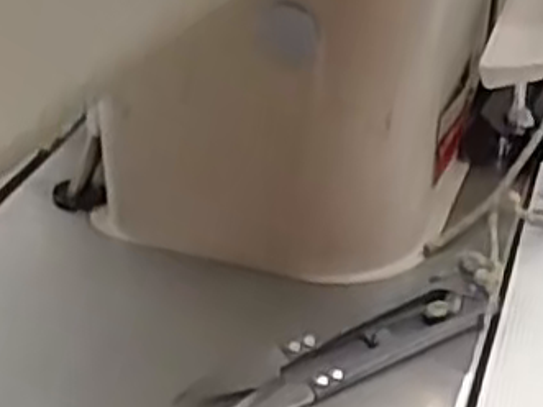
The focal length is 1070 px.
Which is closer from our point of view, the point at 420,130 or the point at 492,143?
the point at 420,130

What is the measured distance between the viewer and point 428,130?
37.3 centimetres

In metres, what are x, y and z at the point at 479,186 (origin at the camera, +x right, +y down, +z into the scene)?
(0.081, -0.007, 0.413)

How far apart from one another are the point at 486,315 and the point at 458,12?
0.415ft

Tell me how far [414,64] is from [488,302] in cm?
9.1

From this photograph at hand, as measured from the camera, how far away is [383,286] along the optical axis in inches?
14.21

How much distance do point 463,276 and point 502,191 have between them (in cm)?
5.7

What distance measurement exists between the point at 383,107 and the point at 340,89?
0.020 meters

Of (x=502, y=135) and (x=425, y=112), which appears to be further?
(x=502, y=135)

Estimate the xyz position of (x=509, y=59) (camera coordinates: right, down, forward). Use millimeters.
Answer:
(78, -48, 348)

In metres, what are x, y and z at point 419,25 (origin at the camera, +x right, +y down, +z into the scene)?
(0.053, -0.064, 0.382)

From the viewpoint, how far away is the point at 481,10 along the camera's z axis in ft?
1.370

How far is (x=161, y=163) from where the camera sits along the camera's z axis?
1.178 feet

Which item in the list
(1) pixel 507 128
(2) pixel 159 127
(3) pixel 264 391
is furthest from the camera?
(1) pixel 507 128

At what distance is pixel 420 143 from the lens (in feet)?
1.212

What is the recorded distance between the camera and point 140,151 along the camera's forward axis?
359 mm

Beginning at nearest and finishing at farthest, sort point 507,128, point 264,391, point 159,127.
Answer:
point 264,391 < point 159,127 < point 507,128

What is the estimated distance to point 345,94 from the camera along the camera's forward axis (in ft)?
1.090

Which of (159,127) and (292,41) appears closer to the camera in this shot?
(292,41)

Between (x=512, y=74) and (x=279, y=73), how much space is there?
0.258 ft

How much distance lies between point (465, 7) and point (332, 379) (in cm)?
16.6

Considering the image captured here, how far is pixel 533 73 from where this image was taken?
13.56 inches

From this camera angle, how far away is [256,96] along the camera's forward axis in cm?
33.3
